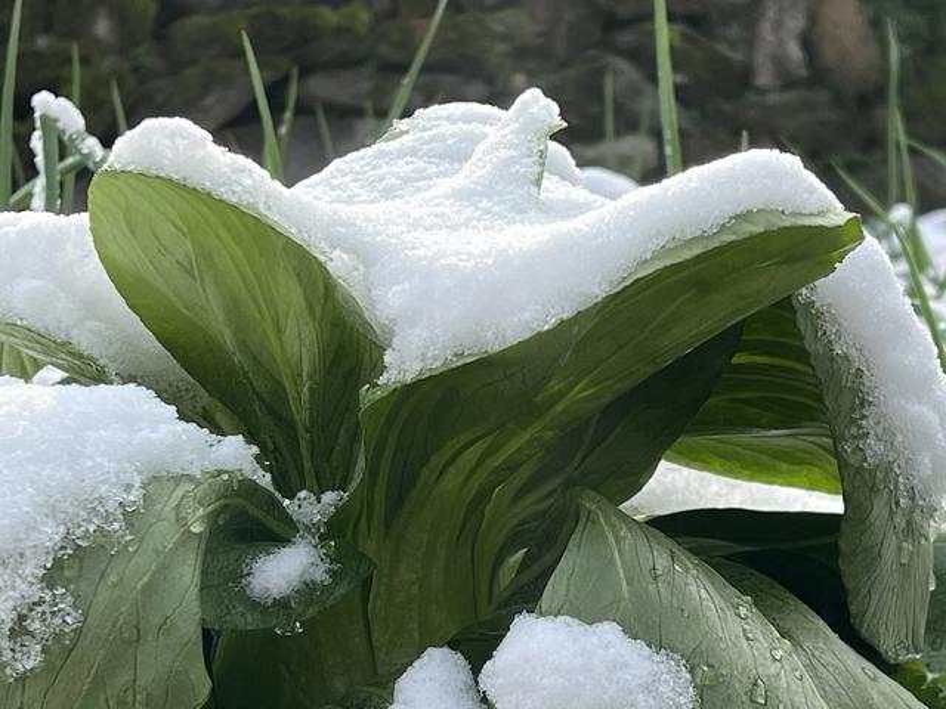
max dimension of the snow pile on leaf located at (x=473, y=219): 18 centimetres.
the green leaf located at (x=549, y=421) distance from viewpoint: 49 centimetres.
the snow pile on leaf located at (x=473, y=219) compared to the green grass blade located at (x=893, y=114), nearer: The snow pile on leaf.
the grass blade located at (x=77, y=101) depth: 78 centimetres.
